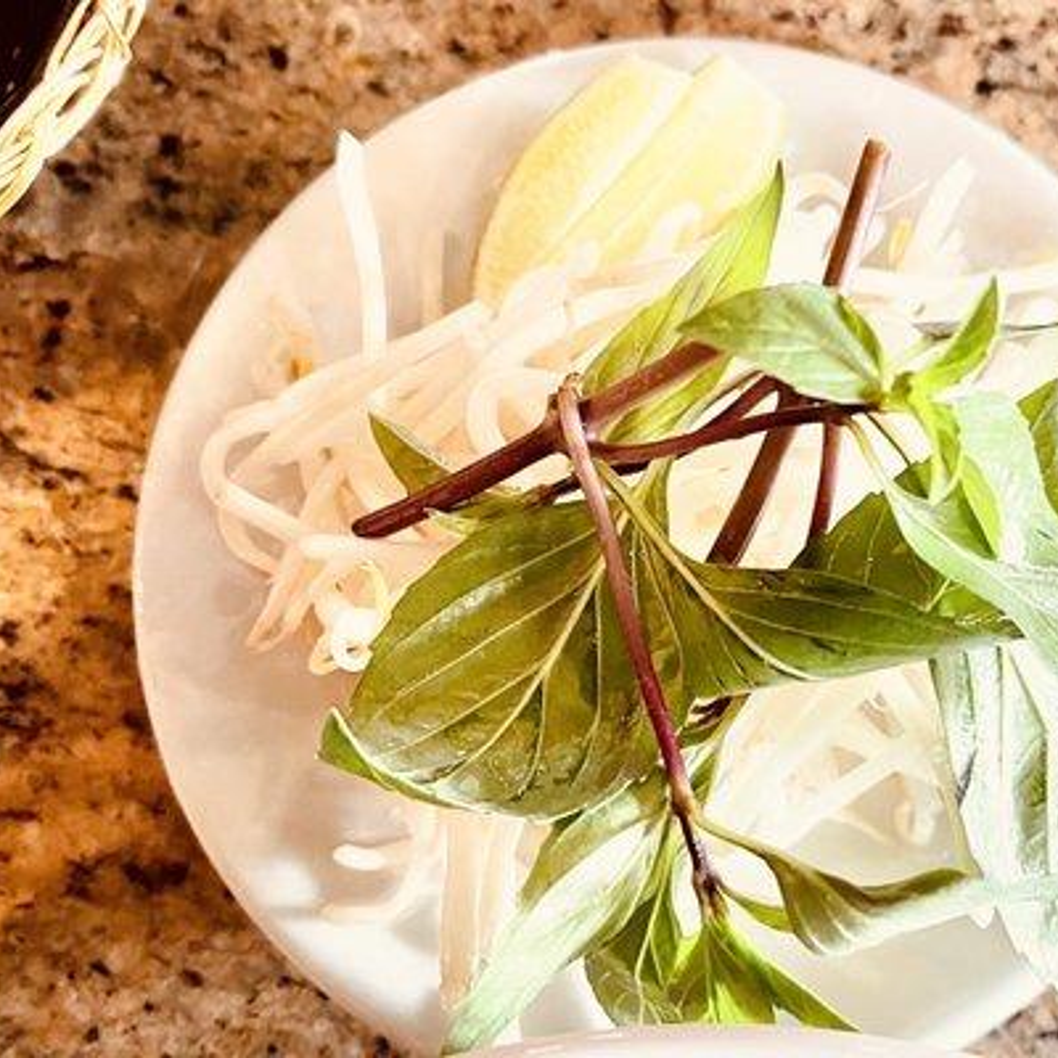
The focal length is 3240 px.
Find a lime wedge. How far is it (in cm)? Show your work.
Pixel: (572, 167)
Opposite edges: (474, 294), (659, 64)
Size in the image = √((659 - 474)² + (294 - 64)²) = 295 px
Physical size ≈ 4.8 cm
Distance from the camera = focal length · physical size / size in the image = 3240 · 4.8 / 295 = 52.7 cm
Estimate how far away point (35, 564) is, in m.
0.56
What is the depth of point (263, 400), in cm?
52.4
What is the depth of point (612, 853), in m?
0.44
